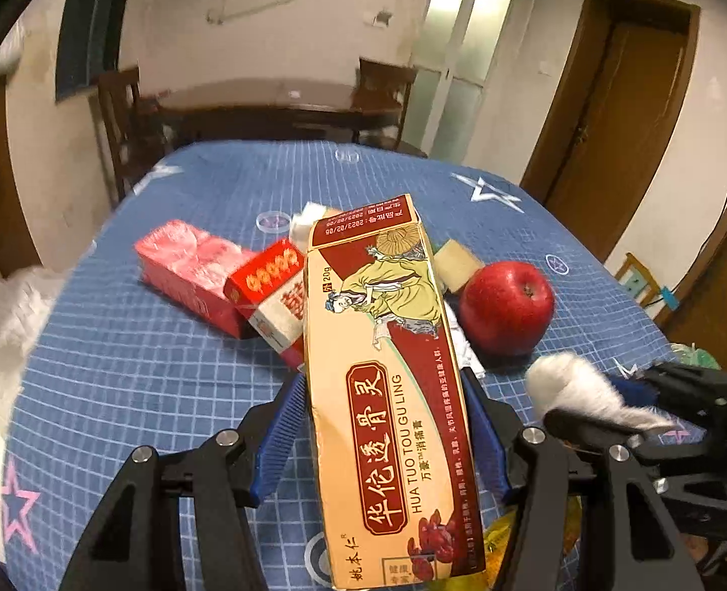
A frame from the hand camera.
For my depth test, please say which of the spot at pixel 233,512 and the bench at 127,362 is the farther object. Answer in JSON. Answer: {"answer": "bench at 127,362"}
How far apart are the red box at 193,272 and the bench at 127,362 in real space, point to point, in metres? Answer in JSON. Answer: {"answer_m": 0.079}
Which one is more distant from the lens: the red-and-white cigarette pack at 273,297 or the long cream-and-maroon ointment carton at 389,388? Answer in JSON. Answer: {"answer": "red-and-white cigarette pack"}
How far apart are the spot at pixel 233,512 and the long cream-and-maroon ointment carton at 389,388 in real space, point to point, in metres? Answer in JSON. Answer: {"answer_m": 0.065}
